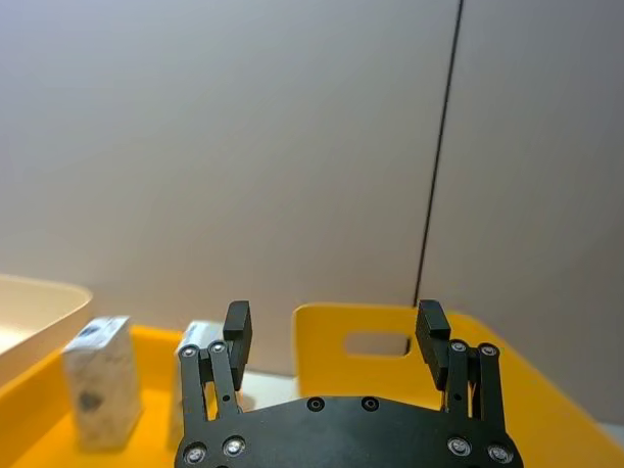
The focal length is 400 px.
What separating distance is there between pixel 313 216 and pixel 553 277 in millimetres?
275

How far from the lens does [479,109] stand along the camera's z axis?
1.367 feet

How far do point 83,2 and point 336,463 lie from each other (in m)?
0.52

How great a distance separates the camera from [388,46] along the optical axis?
414mm

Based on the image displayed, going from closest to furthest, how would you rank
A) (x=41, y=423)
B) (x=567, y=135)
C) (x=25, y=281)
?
1. (x=41, y=423)
2. (x=567, y=135)
3. (x=25, y=281)

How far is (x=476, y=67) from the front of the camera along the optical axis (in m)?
0.41

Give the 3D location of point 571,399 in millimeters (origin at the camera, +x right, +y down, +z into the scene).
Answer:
(306, 194, 470)

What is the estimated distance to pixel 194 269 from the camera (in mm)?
485

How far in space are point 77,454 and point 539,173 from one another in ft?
1.70

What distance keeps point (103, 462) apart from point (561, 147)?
1.730 feet

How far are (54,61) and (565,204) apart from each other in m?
0.59

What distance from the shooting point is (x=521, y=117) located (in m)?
0.41

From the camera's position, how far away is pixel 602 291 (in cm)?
43.9

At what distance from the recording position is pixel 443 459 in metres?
0.10

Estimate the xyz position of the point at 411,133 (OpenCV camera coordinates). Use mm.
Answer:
(106, -108, 429)

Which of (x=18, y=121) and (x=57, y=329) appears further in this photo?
(x=18, y=121)

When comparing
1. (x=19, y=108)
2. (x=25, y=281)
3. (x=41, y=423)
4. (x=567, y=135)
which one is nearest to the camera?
(x=41, y=423)

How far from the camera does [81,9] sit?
436 mm

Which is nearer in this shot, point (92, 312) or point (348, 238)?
point (348, 238)

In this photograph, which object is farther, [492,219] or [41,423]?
[492,219]

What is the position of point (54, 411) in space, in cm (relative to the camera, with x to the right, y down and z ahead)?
(-23.9, 16.5, 36.9)

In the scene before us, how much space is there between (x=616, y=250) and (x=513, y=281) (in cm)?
10.9

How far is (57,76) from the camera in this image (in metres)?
0.45
